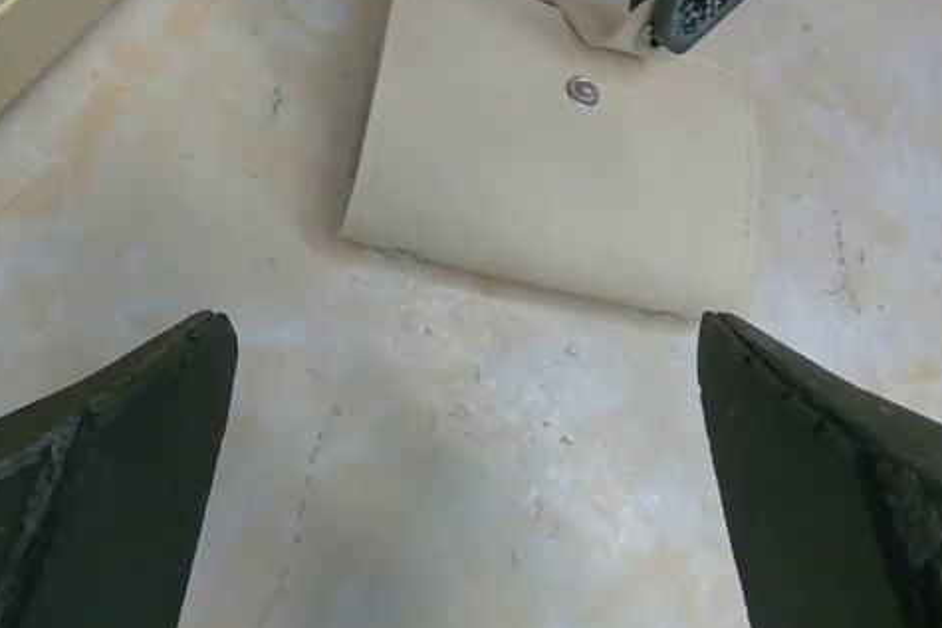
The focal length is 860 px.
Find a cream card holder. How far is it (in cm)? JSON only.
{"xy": [556, 175], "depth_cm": 21.1}
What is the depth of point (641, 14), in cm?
20.7
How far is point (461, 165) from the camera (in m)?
0.20
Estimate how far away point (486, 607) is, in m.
0.20
